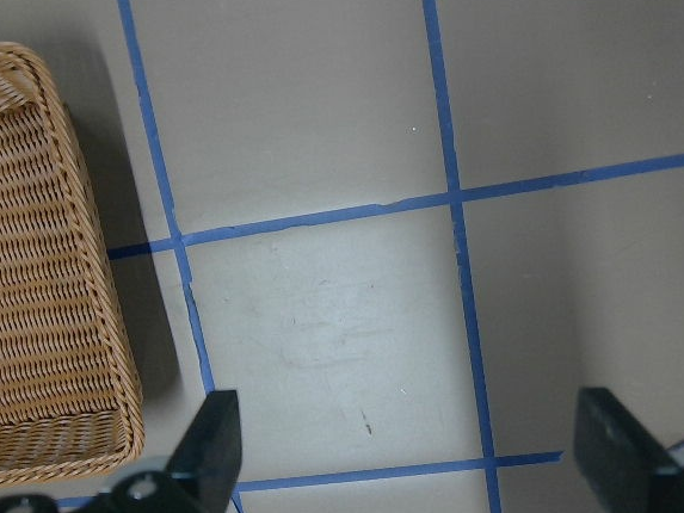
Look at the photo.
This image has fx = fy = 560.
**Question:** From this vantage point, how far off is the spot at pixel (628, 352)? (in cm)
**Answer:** around 44.7 centimeters

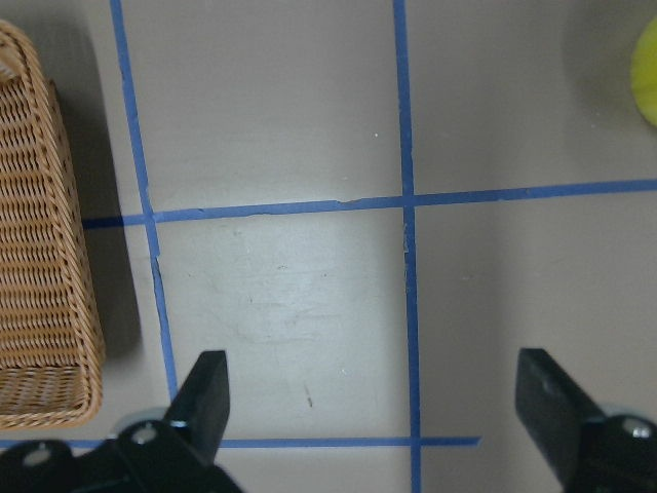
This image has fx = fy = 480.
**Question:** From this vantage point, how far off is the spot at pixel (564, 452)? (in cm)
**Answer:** around 11.3 centimeters

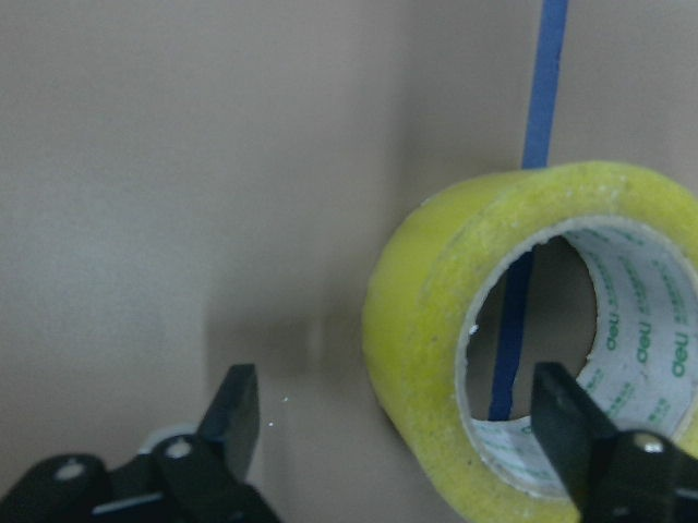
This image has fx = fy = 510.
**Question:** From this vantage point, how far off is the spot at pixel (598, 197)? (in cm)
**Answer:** around 13.6 centimeters

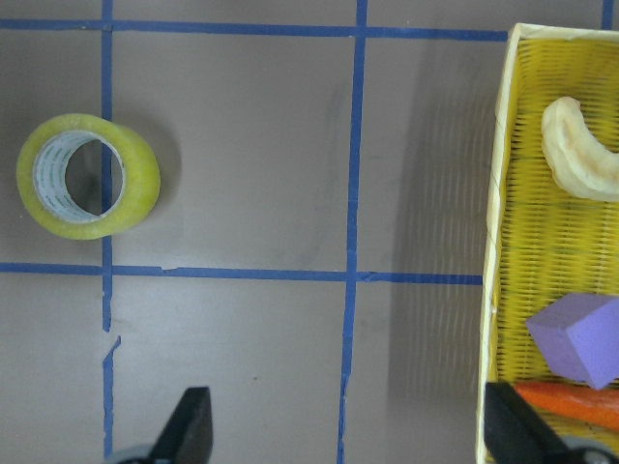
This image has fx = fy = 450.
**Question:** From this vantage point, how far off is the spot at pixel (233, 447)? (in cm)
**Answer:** around 46.2 centimeters

